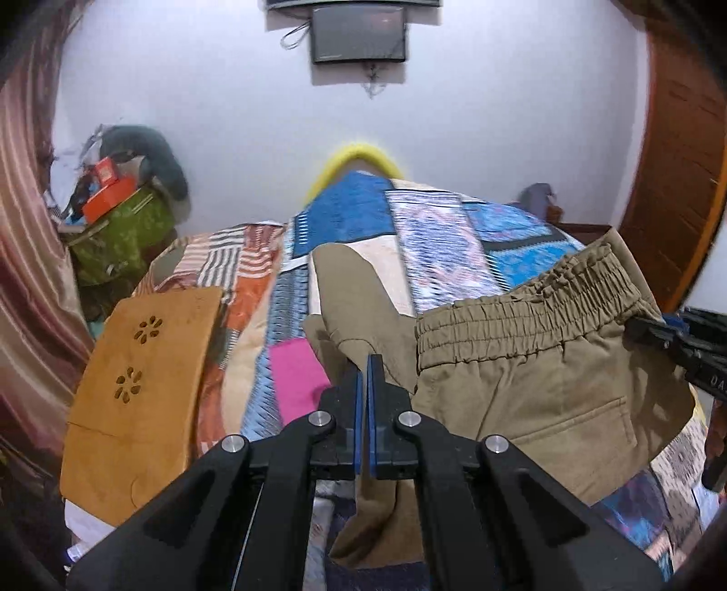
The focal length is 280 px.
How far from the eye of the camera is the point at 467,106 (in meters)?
1.071

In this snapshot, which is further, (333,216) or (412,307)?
(333,216)

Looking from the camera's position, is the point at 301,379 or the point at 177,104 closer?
the point at 301,379

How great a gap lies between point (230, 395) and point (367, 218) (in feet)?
1.319

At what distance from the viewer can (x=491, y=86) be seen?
994 millimetres

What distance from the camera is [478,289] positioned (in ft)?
1.477

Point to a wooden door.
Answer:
[677, 150]

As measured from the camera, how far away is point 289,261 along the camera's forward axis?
52.5 centimetres

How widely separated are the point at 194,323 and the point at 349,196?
1.372 ft

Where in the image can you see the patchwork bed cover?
(435, 237)

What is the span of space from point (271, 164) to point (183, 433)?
3.941 ft

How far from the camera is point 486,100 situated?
1050 millimetres

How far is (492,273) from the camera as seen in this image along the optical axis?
0.480m

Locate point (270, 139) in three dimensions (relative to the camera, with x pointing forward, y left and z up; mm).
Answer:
(1088, 438, 704)

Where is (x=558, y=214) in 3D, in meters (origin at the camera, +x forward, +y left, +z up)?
(0.815, -0.703, 0.285)

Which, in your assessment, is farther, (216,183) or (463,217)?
(216,183)

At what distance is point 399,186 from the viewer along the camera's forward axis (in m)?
0.602

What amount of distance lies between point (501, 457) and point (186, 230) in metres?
1.656

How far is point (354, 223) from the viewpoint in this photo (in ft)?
1.760
